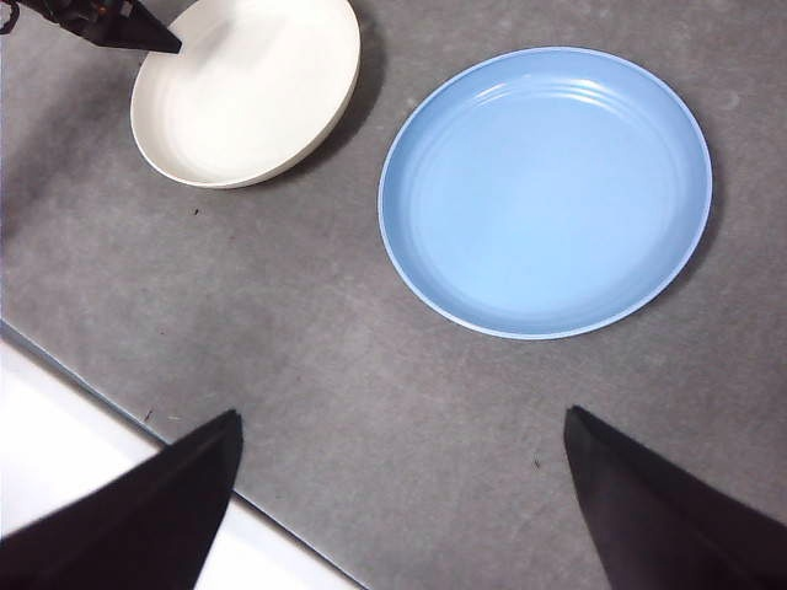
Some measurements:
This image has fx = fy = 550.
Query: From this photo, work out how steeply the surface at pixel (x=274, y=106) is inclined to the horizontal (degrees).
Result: 1 degree
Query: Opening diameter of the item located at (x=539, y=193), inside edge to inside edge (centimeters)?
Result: 18.2 centimeters
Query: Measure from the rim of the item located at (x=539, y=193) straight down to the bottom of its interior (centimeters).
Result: 2.0 centimeters
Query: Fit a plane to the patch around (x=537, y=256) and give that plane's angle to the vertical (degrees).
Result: 89 degrees
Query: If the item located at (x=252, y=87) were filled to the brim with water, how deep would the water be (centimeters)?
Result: 2.1 centimeters
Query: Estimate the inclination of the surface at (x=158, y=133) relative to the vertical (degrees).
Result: 53 degrees
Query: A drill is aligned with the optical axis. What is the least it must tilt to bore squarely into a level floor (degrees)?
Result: 25 degrees
